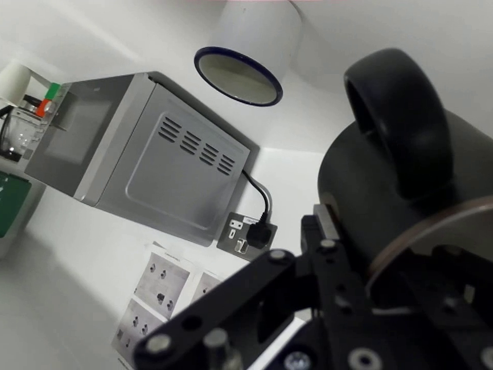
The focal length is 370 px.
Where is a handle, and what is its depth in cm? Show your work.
Pixel: (391, 93)
Edge pixels: (370, 55), (436, 188)
Apparent span = √((436 − 370)² + (188 − 55)²) = 148 px
True span ≈ 5.1 cm
Distance = focal length × true span / apparent span = 370 × 5.1 / 148 = 12.7 cm
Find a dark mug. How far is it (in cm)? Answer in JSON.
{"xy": [425, 186], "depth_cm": 12.2}
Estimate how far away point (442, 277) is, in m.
0.102
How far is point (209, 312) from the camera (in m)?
0.095
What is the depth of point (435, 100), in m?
0.118
